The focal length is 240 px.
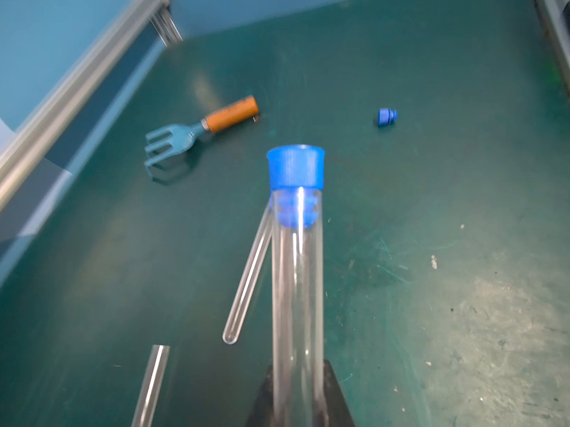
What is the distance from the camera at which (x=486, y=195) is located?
21.6 cm

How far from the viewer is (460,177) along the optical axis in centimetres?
23.3

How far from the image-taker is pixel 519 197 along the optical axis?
0.207m

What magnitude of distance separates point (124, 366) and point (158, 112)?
39.9 cm

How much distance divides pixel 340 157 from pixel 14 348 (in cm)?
44.7

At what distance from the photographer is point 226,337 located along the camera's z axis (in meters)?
0.222

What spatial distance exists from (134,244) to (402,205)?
1.067ft

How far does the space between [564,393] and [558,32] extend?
364mm

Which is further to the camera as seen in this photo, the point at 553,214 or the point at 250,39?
the point at 250,39

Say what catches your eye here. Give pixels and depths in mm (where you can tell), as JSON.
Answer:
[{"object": "clear test tube", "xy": [297, 296]}, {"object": "blue stopper", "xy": [295, 169]}, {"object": "orange handle", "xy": [232, 115], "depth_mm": 368}]

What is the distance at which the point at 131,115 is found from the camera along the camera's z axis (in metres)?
0.494

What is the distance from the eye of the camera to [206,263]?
27.0 centimetres

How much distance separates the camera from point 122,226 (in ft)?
1.121

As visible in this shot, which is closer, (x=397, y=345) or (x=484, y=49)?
(x=397, y=345)

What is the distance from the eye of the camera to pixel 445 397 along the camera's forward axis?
0.507 ft

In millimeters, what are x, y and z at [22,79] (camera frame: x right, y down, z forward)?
(-396, -189, 400)

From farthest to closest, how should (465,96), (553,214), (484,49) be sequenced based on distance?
1. (484,49)
2. (465,96)
3. (553,214)

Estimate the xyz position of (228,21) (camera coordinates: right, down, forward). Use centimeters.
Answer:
(-12.3, -39.6, 57.3)
